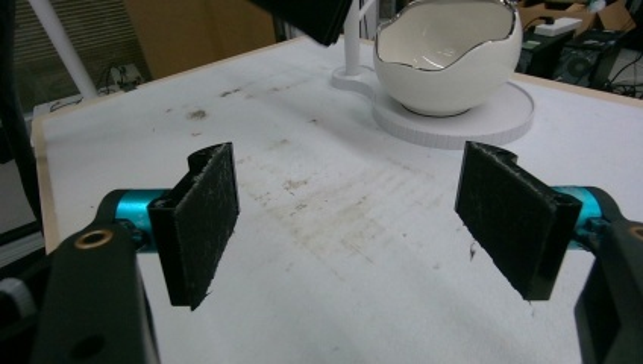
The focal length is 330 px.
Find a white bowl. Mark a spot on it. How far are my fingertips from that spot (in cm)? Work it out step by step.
Where the fingertips would meet: at (347, 206), depth ~ 11.2 cm
White bowl: at (448, 46), depth ~ 36.2 cm
Forward = object depth - fingertip depth = 36.2 - 11.2 = 25.0 cm
Right of the fingertips ~ 13.2 cm
Down from the fingertips ~ -15.9 cm
Total distance = sqrt(forward**2 + right**2 + down**2) = sqrt(25.0**2 + 13.2**2 + (-15.9)**2) = 32.4 cm
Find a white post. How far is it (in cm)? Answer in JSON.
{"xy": [47, 18], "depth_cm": 173.5}
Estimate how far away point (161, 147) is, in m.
0.36
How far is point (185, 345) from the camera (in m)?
0.18
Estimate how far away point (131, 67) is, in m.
2.07
